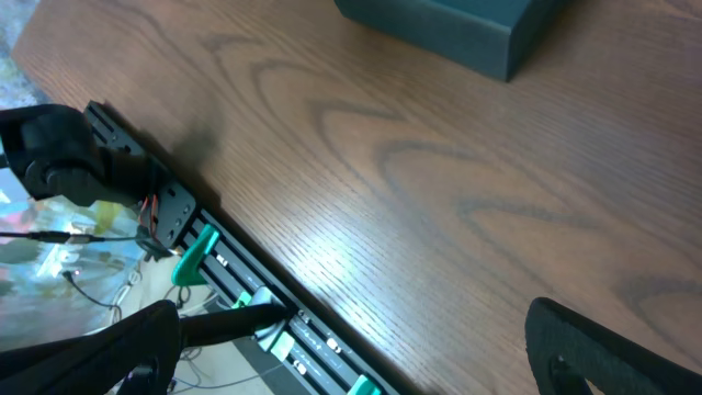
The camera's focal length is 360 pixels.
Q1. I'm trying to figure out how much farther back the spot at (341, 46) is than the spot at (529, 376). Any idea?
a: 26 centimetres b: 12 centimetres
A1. b: 12 centimetres

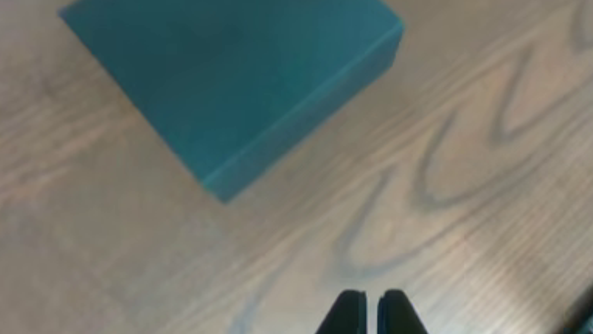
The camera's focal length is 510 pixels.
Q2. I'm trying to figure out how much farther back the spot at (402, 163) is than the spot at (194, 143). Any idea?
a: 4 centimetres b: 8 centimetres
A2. b: 8 centimetres

